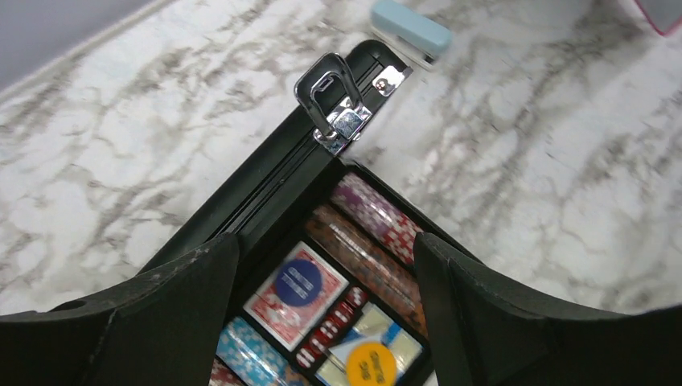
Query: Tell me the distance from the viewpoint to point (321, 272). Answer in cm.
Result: Approximately 36 cm.
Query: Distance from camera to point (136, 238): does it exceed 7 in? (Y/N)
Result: Y.
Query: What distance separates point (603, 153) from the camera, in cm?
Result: Approximately 42 cm.
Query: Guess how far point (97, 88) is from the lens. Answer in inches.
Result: Approximately 17 in.
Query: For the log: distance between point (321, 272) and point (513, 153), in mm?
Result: Approximately 270 mm.
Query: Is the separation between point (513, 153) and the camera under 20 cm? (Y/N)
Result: N.
